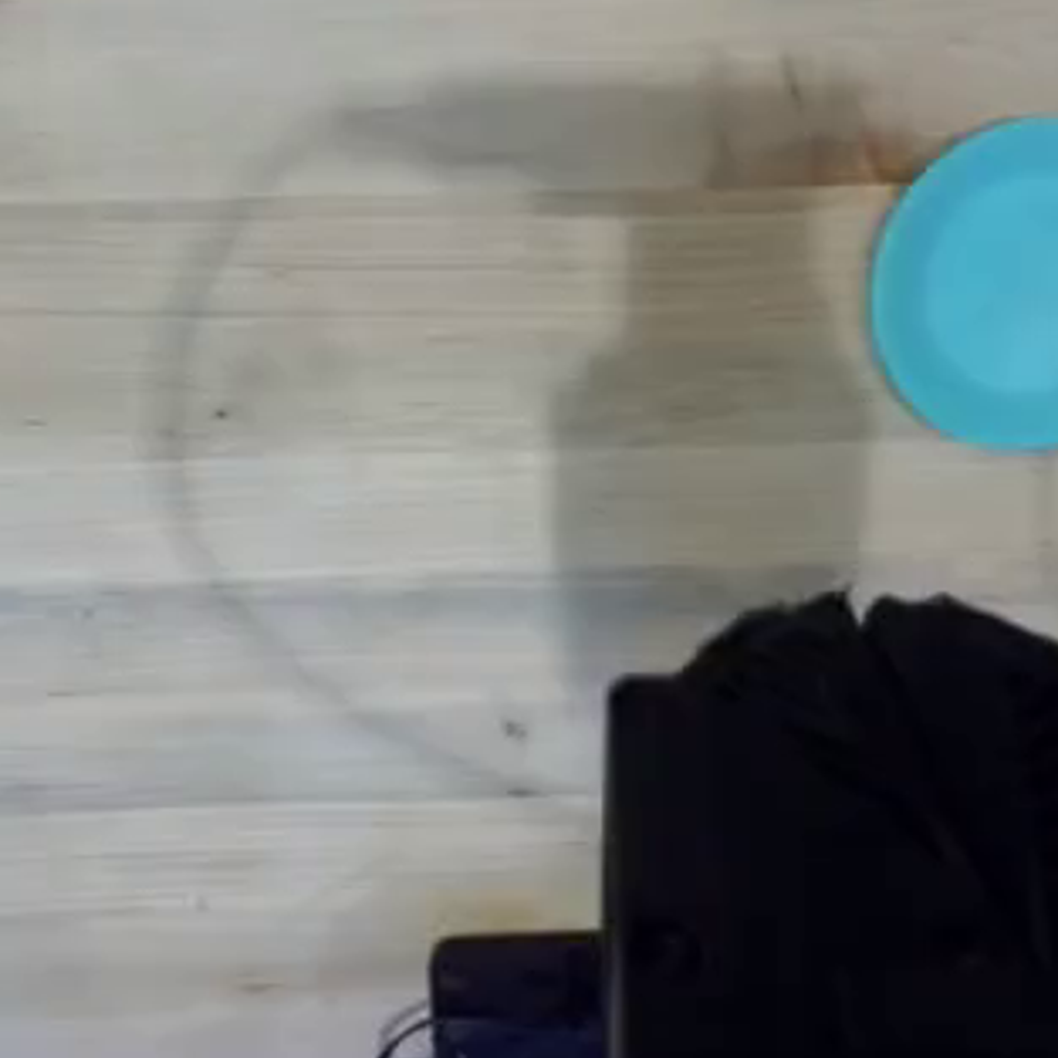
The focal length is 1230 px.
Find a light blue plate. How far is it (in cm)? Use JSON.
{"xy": [1036, 255], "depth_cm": 43.3}
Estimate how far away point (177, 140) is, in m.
0.426
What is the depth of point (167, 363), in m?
0.444
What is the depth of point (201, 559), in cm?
46.1
